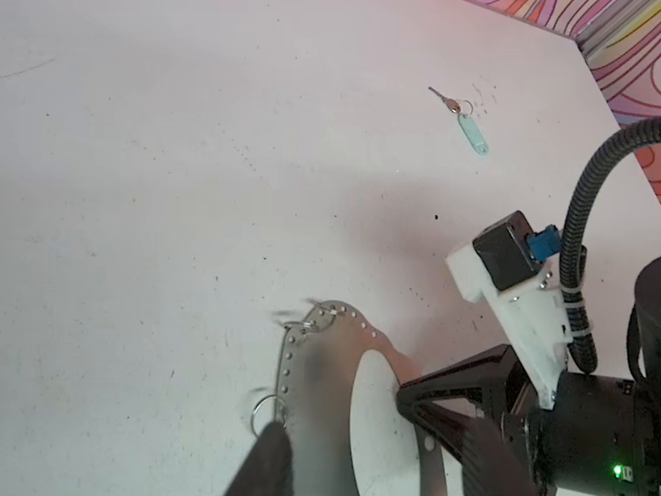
1. The surface at column 187, row 436 and the surface at column 87, row 321: distance?
1) 0.078 m
2) 0.110 m
1
2. The surface at column 367, row 226 and the surface at column 267, row 152: distance?
1) 0.020 m
2) 0.095 m
3) 0.057 m
4) 0.034 m
2
3. The surface at column 486, row 488 and the surface at column 314, row 9: distance?
1) 0.500 m
2) 0.286 m
3) 0.874 m
1
4. I want to know how far the surface at column 314, row 9 is from the camera.
1) 0.111 m
2) 0.510 m
3) 0.238 m
2
5. Would you say the surface at column 187, row 436 lies more than 0.4 m from where the camera is?
1) Yes
2) No
2
6. How far back from the surface at column 367, row 226 is the surface at column 626, row 51 along the optical axis?
1) 0.376 m
2) 0.537 m
1
7. Depth to the surface at column 267, row 152, please.
1) 0.409 m
2) 0.860 m
1
8. For this photo, is the surface at column 486, row 488 or the surface at column 87, row 321 closer to the camera?
1) the surface at column 486, row 488
2) the surface at column 87, row 321
1
